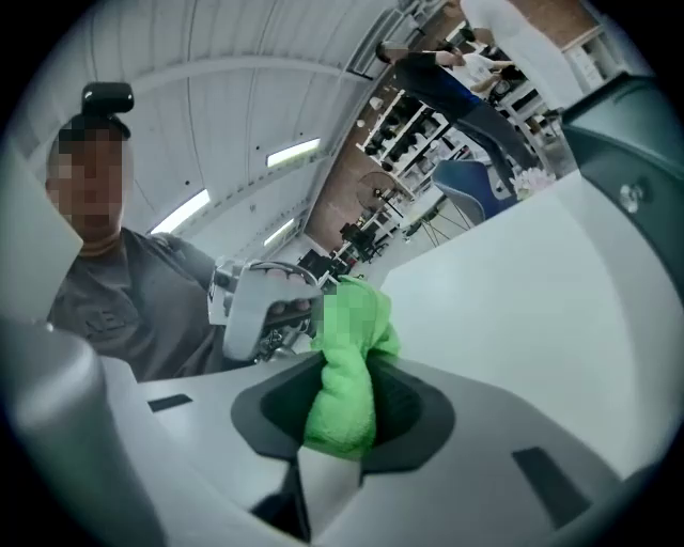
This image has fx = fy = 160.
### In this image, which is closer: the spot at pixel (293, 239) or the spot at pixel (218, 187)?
the spot at pixel (218, 187)

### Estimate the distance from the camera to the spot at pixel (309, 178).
~4.28 metres

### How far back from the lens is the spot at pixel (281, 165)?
~2.79 metres

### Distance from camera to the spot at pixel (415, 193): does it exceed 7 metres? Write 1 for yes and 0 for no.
0

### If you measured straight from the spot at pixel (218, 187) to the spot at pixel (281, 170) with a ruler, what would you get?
~1.42 metres

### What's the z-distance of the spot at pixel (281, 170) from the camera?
~2.87 metres

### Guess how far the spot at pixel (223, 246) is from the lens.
~3.06 metres

